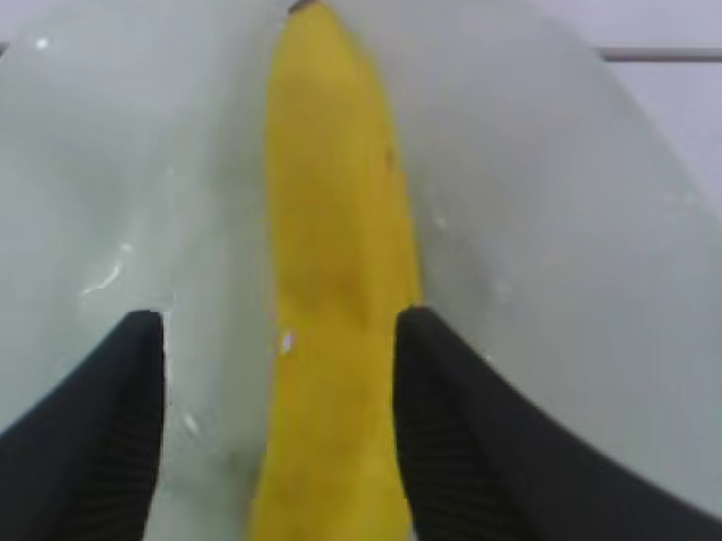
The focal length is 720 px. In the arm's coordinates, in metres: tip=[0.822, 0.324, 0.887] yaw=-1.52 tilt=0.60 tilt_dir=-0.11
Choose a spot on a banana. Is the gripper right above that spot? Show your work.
Banana: pixel (339, 285)
Spot straight below the gripper: (239, 348)
Error right in the picture: about 0.023 m
Error up in the picture: about 0.017 m
Picture right, in the arm's axes = (cos(yaw), sin(yaw)) = (cos(-1.52), sin(-1.52)) = (0.051, -0.999)
Picture up, in the arm's axes = (-sin(yaw), cos(yaw)) = (0.999, 0.051)
Move = error right * picture right + error up * picture up = 0.023 * (0.051, -0.999) + 0.017 * (0.999, 0.051) = (0.018, -0.022) m
Target = tip + move = (0.822, 0.324) + (0.018, -0.022) = (0.840, 0.302) m
Length of the move = sqrt(0.018^2 + (-0.022)^2) = 0.028 m
Lined up (within 0.02 m)? 0.028 >= 0.02, so no
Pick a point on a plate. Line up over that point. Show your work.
Plate: pixel (35, 285)
Spot straight below the gripper: (239, 348)
Error right in the picture: about -0.063 m
Error up in the picture: about 0.018 m
Picture right, in the arm's axes = (cos(yaw), sin(yaw)) = (cos(-1.52), sin(-1.52)) = (0.051, -0.999)
Picture up, in the arm's axes = (-sin(yaw), cos(yaw)) = (0.999, 0.051)
Move = error right * picture right + error up * picture up = -0.063 * (0.051, -0.999) + 0.018 * (0.999, 0.051) = (0.015, 0.064) m
Target = tip + move = (0.822, 0.324) + (0.015, 0.064) = (0.837, 0.388) m
Length of the move = sqrt(0.015^2 + 0.064^2) = 0.066 m
Lined up before the move (within 0.02 m)? 0.066 >= 0.02, so no
